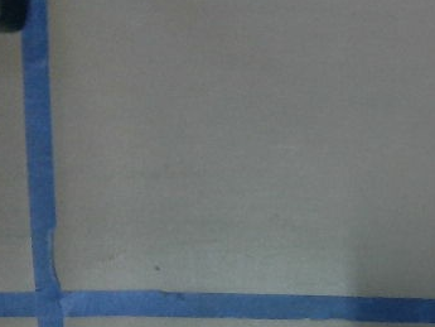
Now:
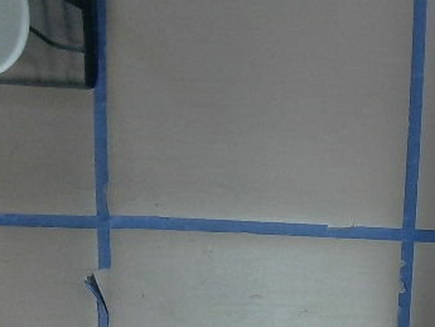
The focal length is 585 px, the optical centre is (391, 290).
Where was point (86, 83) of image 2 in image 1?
[2, 19]
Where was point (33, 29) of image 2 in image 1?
out of view
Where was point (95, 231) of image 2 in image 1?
[34, 323]
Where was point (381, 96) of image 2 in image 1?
out of view
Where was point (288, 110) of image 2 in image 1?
[424, 69]
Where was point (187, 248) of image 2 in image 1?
out of view
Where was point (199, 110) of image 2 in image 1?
[241, 73]
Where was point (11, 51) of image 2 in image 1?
out of view
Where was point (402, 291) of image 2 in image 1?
out of view
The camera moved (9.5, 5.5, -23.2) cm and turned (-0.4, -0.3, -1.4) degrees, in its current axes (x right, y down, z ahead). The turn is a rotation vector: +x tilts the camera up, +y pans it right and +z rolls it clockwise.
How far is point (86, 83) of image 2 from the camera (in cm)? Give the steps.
In image 1: (2, 19)
Lens distortion: small
Without the rotation = (2, 19) rotated by (0.4, 0.3, 1.4) degrees = (12, 6)
Shift in y = 6 - 83 = -77 px
Pixels from centre = 6 - 290 = -284 px
Depth = (focal length · move down - pixels from centre · move ahead) / shift = (585 · 5.5 - (-284) · (-23.2)) / (-77) = (3217.5 - 6588.8) / (-77) = -3371.3 / (-77) = 43.8 cm
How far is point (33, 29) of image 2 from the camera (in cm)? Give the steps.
In image 1: out of view, so can't triangulate
Depth by eye ≈ 41.9 cm
